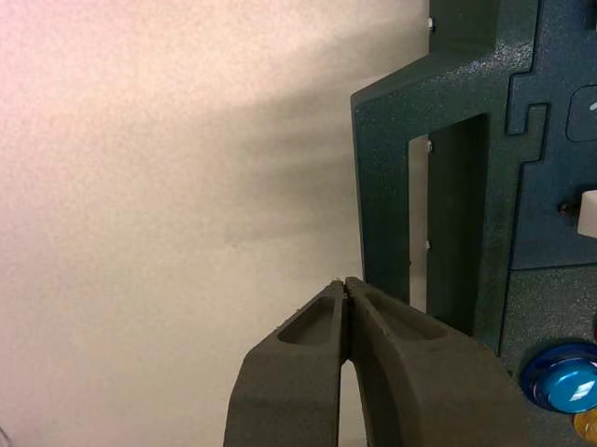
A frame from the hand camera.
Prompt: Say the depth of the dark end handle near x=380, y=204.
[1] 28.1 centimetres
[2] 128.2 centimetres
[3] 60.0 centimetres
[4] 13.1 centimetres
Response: 4

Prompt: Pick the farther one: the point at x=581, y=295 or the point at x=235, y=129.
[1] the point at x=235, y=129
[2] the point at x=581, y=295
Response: 1

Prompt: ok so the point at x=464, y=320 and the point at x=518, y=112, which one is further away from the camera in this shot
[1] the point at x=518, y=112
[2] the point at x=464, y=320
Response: 2

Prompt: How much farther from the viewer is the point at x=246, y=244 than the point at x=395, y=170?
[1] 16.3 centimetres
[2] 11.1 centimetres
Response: 2

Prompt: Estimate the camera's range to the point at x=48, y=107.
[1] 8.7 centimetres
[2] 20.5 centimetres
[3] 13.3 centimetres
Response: 2

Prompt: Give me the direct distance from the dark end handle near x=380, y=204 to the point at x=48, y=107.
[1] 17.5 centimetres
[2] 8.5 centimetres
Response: 1

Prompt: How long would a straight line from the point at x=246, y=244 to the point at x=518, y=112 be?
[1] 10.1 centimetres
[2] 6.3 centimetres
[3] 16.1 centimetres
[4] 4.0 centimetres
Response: 3

